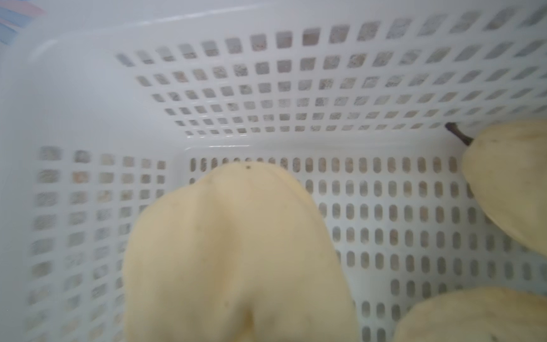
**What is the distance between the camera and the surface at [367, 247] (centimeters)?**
around 16.6 cm

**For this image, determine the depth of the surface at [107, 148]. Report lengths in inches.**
around 4.6 in

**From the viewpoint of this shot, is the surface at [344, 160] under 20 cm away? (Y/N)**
Y

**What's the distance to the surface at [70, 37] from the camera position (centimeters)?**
around 8.7 cm

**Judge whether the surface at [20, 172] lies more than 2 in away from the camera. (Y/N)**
Y

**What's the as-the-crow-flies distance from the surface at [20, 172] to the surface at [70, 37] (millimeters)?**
around 62 mm

